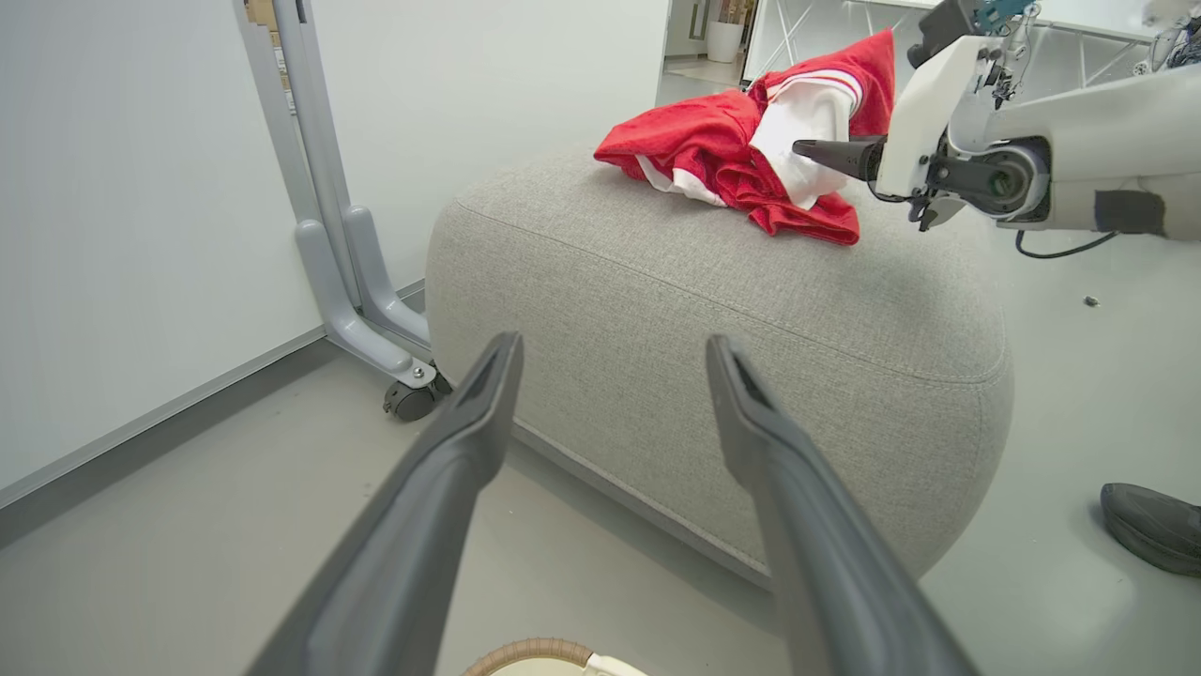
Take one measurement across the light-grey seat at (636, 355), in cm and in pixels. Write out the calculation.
Physical size ≈ 53.2 cm
Opposite edges: (427, 317), (1011, 424)
Apparent size = sqrt((1011 - 427)^2 + (424 - 317)^2) = 594 px
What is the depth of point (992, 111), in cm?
25.5
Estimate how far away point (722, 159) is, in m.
0.406
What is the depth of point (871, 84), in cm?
38.5
